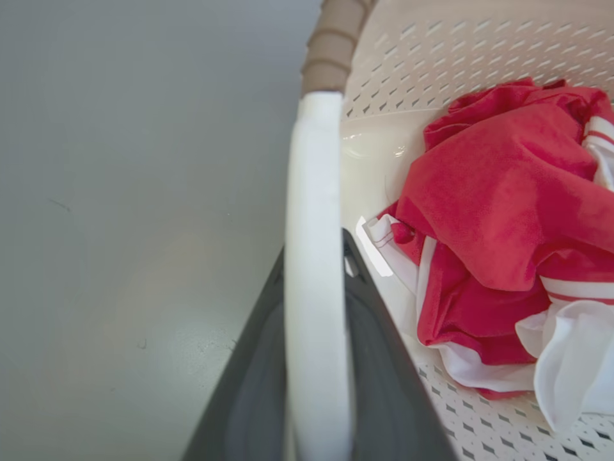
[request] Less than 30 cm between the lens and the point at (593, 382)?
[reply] Yep.
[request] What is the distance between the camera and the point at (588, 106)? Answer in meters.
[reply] About 0.187 m.
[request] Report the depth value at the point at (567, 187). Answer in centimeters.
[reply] About 15.6 cm.
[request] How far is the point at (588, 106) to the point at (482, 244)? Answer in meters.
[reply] About 0.119 m.
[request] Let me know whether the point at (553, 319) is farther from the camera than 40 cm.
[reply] Nope.
